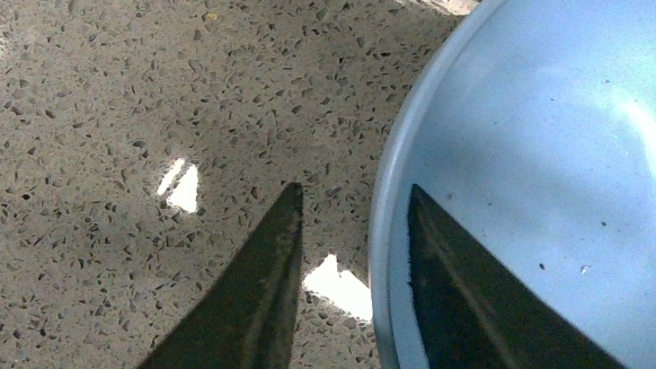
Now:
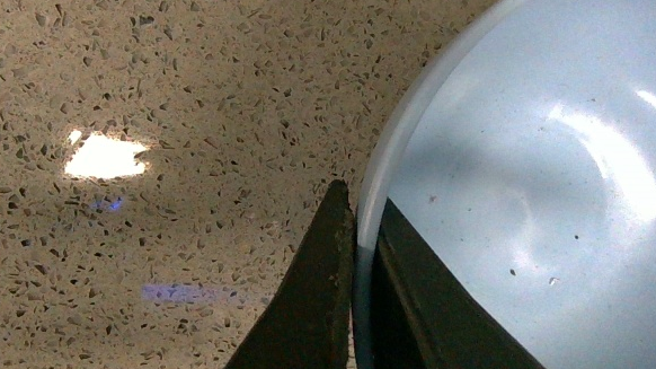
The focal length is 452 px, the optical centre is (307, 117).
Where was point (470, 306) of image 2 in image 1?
on the gripper
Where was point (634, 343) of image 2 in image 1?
out of view
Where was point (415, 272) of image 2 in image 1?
on the gripper
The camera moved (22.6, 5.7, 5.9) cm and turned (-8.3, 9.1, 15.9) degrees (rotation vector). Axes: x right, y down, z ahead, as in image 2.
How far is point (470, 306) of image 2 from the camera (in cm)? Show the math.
Match in image 1: it moves with the camera, so can't triangulate
Depth ≈ 6.6 cm
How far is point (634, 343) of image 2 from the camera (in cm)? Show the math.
Match in image 1: out of view, so can't triangulate
Depth ≈ 13.0 cm
